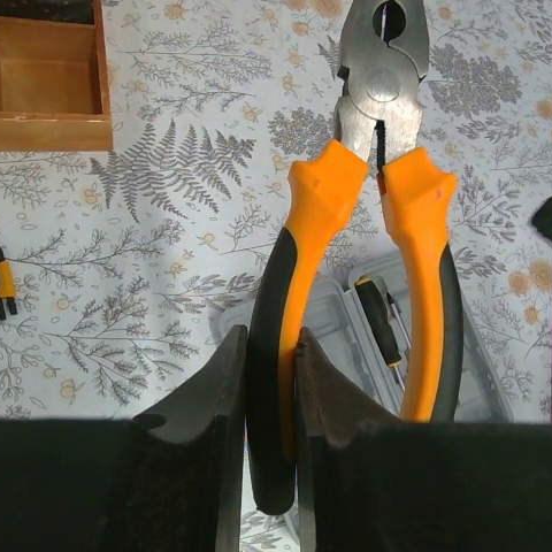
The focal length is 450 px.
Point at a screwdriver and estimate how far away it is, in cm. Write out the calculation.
Location: (369, 296)
Opposite edges: (363, 277), (398, 367)
Size in pixels = √((398 − 363)² + (367 − 277)²) = 97 px
True size ≈ 8.9 cm
Distance = focal length × true size ÷ size in pixels = 450 × 8.9 ÷ 97 = 41.3 cm
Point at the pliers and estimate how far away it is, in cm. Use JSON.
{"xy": [385, 43], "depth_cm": 11.9}
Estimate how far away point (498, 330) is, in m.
0.486
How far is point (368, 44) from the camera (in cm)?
11.8
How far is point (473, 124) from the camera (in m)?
0.548
